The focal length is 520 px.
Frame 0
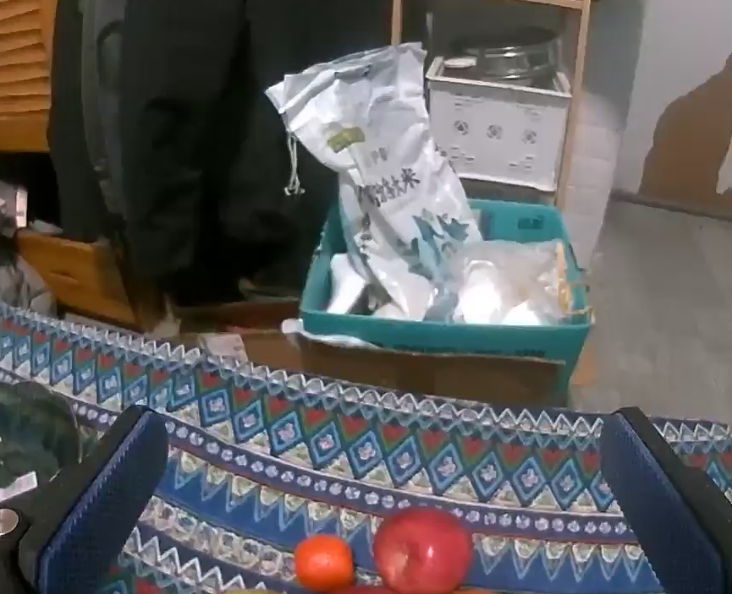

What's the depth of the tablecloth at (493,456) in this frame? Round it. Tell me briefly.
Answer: 43cm or so.
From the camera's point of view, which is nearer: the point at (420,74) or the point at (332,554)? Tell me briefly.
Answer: Going with the point at (332,554).
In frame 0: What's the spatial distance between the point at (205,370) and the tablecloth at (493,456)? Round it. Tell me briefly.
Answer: ~28cm
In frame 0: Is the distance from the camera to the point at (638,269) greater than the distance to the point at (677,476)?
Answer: Yes.
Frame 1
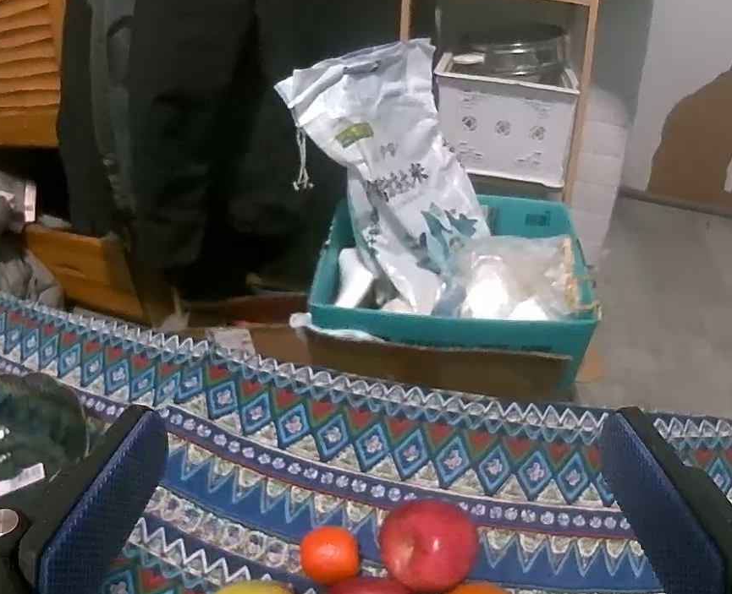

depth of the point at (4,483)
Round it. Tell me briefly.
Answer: Around 40cm.
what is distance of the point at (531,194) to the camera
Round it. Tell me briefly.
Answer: Depth: 81cm.
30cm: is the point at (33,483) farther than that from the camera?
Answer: Yes.
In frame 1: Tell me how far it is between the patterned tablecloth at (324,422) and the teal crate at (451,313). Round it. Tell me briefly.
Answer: Around 24cm.
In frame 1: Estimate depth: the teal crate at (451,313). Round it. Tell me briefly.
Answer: 63cm, roughly.
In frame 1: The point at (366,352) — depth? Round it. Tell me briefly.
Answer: About 64cm from the camera.
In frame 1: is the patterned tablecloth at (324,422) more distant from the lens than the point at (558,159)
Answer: No.
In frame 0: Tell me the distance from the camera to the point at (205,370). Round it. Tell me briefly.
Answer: It's about 48cm away.
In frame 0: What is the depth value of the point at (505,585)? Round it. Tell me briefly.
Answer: Close to 35cm.
